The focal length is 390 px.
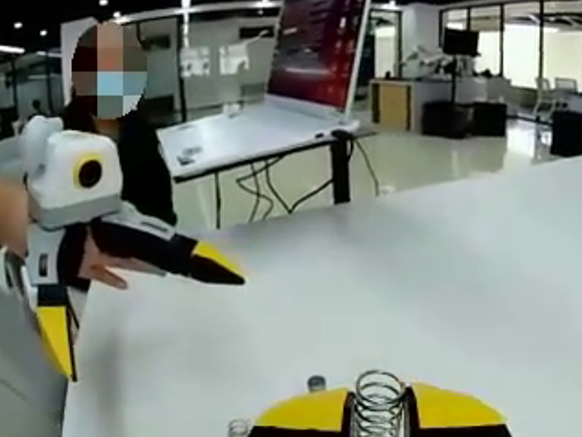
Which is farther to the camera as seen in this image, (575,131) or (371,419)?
(575,131)

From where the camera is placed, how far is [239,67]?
5485 mm

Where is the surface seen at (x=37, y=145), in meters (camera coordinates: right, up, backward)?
(-0.195, 0.053, -0.246)

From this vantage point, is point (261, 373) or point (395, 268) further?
point (395, 268)

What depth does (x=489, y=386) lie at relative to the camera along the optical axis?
25.7cm

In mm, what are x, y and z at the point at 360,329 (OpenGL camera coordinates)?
(64, -105, -354)

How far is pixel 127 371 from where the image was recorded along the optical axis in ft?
1.077

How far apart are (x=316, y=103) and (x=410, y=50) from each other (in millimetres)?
5371

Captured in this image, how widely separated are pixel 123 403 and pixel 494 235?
1.641 ft

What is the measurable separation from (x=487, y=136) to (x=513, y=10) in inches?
84.44

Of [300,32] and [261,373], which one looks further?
[300,32]

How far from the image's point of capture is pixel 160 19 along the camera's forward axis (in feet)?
16.961

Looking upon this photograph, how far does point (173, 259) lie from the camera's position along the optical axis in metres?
0.306

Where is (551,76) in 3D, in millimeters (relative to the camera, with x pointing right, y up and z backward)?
(3725, 2151, -4505)

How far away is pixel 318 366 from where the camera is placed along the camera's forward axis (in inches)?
12.45

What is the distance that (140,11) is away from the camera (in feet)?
16.965

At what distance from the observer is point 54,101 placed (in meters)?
4.827

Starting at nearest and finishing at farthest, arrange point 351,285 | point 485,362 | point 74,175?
point 74,175
point 485,362
point 351,285

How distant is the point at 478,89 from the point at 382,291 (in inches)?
211.27

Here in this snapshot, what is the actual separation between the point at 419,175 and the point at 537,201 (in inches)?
116.18

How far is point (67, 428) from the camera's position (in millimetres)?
258

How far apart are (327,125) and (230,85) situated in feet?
17.906

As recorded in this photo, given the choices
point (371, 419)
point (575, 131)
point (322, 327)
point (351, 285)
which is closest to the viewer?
point (371, 419)
